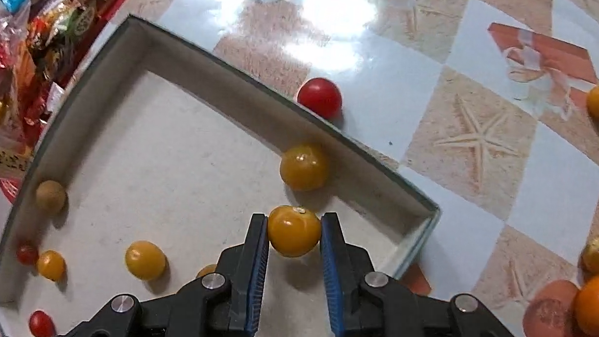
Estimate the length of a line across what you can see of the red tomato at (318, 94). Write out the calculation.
True span ≈ 2.1 cm
Edge pixels: (303, 85), (341, 108)
Span in pixels = √((341 - 303)² + (108 - 85)²) = 44 px
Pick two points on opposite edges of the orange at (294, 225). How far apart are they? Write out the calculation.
True span ≈ 2.0 cm
Edge pixels: (294, 206), (294, 257)
Span in pixels = 257 - 206 = 51 px
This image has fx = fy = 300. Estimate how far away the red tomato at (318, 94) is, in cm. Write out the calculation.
Depth = focal length × true span / span in pixels = 300 × 2.1 / 44 = 14.3 cm
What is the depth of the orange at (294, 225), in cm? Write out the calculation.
Depth = focal length × true span / span in pixels = 300 × 2.0 / 51 = 11.8 cm
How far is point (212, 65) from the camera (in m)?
0.149
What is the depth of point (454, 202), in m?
0.131
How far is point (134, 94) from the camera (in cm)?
18.4
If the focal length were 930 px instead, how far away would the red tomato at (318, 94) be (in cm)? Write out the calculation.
Depth = focal length × true span / span in pixels = 930 × 2.1 / 44 = 44.4 cm
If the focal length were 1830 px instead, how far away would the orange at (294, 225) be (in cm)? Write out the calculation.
Depth = focal length × true span / span in pixels = 1830 × 2.0 / 51 = 71.8 cm
